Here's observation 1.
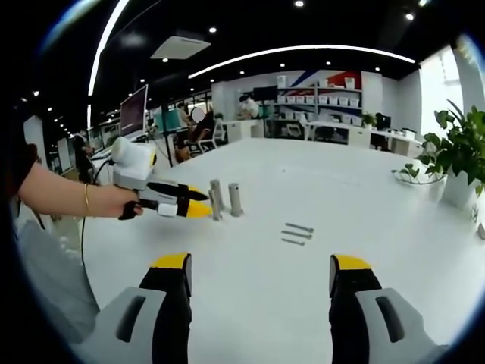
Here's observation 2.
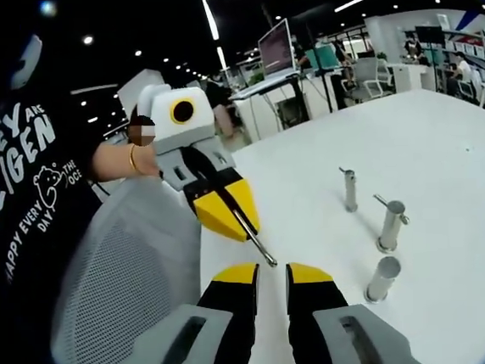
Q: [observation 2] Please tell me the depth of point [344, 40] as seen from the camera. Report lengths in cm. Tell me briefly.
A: Approximately 321.1 cm.
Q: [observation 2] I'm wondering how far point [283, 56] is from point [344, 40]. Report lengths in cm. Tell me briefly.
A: ~504.6 cm
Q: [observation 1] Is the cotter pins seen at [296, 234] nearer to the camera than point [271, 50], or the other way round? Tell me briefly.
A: Should be the cotter pins seen at [296, 234].
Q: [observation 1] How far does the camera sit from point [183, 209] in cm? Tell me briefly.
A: Looks like 24.2 cm.
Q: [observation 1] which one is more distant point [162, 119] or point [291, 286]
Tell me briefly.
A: point [162, 119]
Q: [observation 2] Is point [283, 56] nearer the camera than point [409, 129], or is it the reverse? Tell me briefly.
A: Point [409, 129].
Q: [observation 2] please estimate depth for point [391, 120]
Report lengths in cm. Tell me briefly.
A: Roughly 36.3 cm from the viewpoint.
